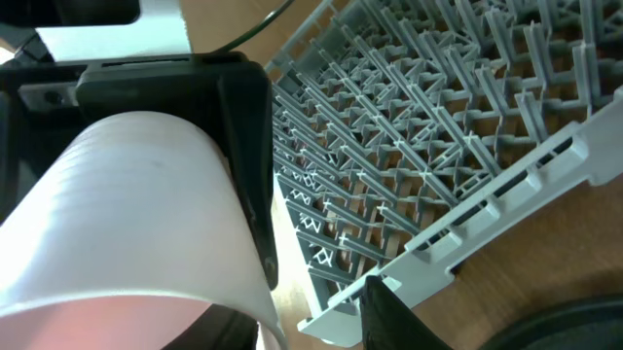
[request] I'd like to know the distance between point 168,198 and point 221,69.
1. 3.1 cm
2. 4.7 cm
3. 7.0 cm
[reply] 3
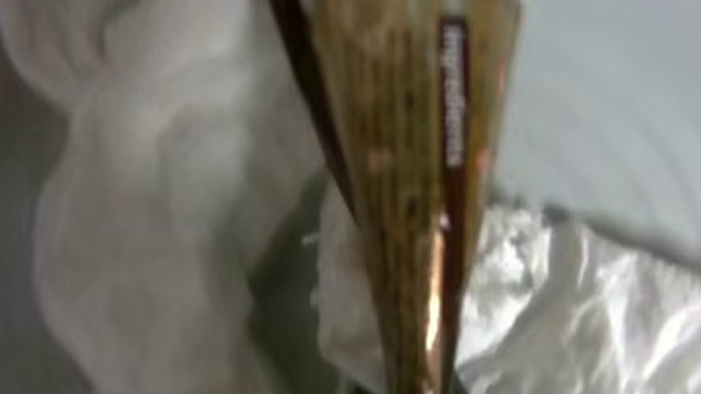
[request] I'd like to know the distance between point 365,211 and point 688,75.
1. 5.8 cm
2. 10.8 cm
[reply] 1
